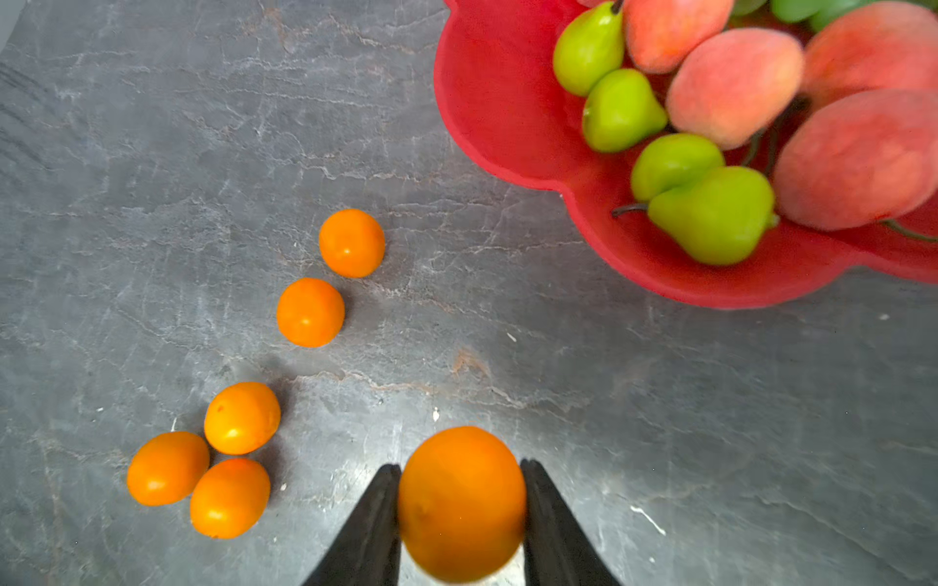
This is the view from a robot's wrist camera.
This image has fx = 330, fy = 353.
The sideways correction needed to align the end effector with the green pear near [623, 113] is 0.07 m right.
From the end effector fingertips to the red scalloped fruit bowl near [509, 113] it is 0.14 m.
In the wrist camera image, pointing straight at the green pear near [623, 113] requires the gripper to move up.
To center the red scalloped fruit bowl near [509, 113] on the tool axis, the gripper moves 0.02 m right and 0.09 m up.
